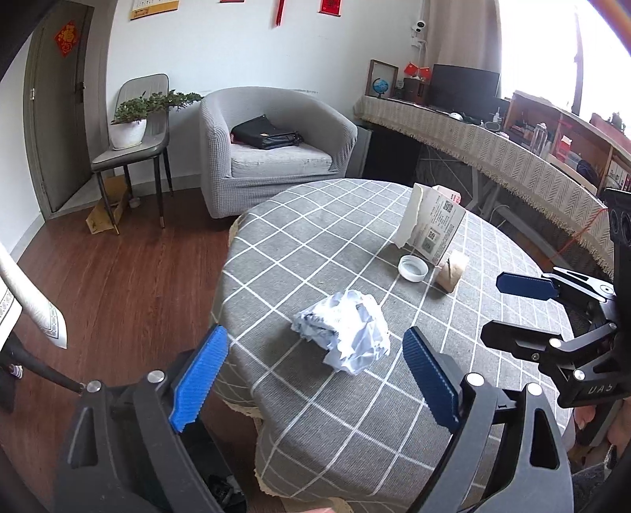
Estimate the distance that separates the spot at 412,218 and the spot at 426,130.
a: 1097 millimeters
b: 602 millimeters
a
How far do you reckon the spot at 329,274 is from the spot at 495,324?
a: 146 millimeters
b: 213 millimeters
a
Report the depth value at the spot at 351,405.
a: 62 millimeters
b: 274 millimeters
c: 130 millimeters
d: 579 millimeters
c
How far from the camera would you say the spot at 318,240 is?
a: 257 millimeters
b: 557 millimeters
a
